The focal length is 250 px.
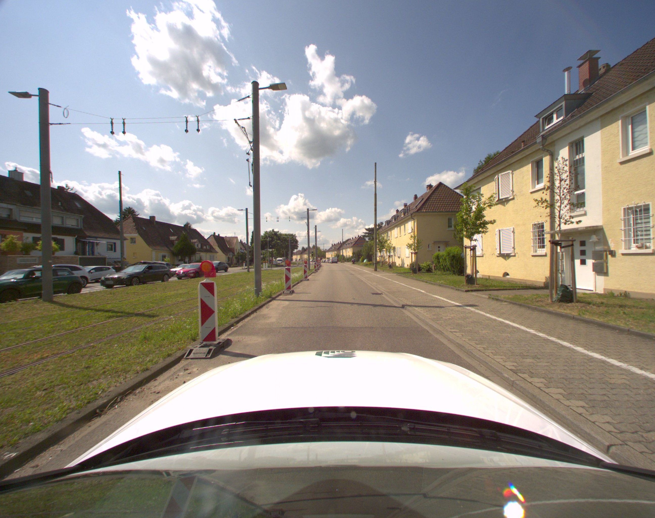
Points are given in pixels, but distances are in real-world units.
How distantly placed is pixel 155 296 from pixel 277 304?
289 inches

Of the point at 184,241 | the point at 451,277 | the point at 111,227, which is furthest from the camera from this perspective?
the point at 184,241

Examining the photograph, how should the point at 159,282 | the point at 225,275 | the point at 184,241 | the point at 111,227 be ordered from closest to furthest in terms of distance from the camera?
the point at 159,282 < the point at 225,275 < the point at 111,227 < the point at 184,241

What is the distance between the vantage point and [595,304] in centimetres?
648

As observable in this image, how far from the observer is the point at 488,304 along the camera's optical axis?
7.22 meters

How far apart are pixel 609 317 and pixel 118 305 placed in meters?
14.7

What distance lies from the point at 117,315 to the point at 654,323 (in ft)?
42.8

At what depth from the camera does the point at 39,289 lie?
424 inches

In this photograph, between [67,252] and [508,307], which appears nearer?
[508,307]

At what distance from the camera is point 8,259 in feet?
64.3

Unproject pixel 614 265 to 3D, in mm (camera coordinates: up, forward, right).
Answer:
(-275, 8103, 9349)

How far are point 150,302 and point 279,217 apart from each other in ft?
81.3

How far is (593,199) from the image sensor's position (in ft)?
28.6

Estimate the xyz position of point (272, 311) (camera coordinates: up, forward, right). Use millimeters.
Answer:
(-1535, 7117, -1730)

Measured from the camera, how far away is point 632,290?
7614 mm

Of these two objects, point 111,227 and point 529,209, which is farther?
point 111,227

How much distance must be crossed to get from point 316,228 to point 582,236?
5378 centimetres

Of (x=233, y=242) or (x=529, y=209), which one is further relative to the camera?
(x=233, y=242)

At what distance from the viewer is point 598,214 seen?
8585mm

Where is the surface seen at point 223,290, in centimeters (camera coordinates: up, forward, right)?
(-179, 1336, -591)

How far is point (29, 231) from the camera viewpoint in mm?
24534

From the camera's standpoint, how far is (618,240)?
26.2 feet

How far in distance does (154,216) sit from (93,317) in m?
49.1
